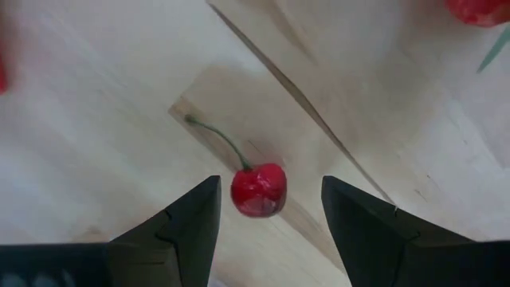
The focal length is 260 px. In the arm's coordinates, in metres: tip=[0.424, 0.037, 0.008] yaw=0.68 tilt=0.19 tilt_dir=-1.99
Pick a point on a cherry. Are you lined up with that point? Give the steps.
Cherry: pixel (258, 190)
Going straight down, the gripper lands at: (279, 188)
Gap right in the picture ≈ -0.007 m
Gap up in the picture ≈ 0.003 m
Picture right, in the arm's axes = (cos(yaw), sin(yaw)) = (cos(0.68), sin(0.68)) = (0.778, 0.629)
Picture up, in the arm's axes = (-sin(yaw), cos(yaw)) = (-0.629, 0.778)
Move = gap right · picture right + gap up · picture up = -0.007 · (0.778, 0.629) + 0.003 · (-0.629, 0.778) = (-0.007, -0.002) m
Target = tip + move = (0.424, 0.037) + (-0.007, -0.002) = (0.417, 0.035) m
Length of the move = √((-0.007)² + (-0.002)²) = 0.007 m
Lined up (within 0.02 m)? 0.007 < 0.02, so yes
